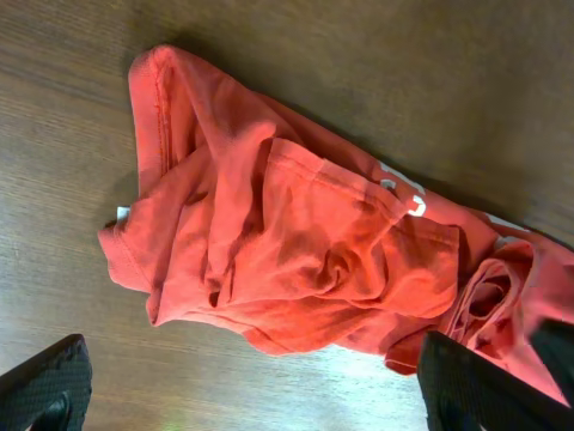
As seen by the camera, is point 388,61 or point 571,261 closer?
point 388,61

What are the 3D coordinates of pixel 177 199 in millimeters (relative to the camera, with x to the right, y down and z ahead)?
(-69, -10, 240)

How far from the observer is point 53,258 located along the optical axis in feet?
0.866

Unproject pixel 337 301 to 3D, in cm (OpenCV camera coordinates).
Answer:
(3.9, 6.7, 30.8)

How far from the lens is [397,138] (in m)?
0.288

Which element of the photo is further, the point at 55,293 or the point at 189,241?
the point at 55,293

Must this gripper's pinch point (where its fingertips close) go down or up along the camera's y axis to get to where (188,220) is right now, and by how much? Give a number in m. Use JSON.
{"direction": "up", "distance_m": 0.031}

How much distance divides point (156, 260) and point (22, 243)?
9.8 cm

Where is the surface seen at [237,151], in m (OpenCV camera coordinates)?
(-0.027, -0.034, 0.206)

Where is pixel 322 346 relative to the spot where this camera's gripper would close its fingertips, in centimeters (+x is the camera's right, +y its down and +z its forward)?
(3.6, 7.2, 22.2)

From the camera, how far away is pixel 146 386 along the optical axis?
0.322m

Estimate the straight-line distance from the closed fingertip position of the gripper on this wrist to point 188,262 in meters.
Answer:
0.157

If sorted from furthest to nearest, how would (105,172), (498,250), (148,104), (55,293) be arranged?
(498,250) > (55,293) > (105,172) > (148,104)

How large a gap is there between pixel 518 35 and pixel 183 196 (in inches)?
9.99

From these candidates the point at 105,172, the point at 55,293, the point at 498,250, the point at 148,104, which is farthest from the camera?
the point at 498,250

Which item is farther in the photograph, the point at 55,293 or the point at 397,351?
the point at 397,351

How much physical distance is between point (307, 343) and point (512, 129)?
0.227 m

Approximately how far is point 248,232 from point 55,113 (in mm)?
142

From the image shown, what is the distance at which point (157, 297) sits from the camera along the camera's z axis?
0.260m

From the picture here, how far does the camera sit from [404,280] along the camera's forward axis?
0.283m

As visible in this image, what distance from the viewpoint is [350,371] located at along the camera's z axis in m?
0.364

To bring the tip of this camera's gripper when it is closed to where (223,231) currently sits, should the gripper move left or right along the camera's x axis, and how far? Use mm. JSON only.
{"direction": "left", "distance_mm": 29}

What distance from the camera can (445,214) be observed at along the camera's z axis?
298 mm

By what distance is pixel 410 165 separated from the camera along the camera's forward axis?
0.298m

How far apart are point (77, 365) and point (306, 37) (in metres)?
0.228

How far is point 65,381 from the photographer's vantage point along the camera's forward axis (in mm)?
80
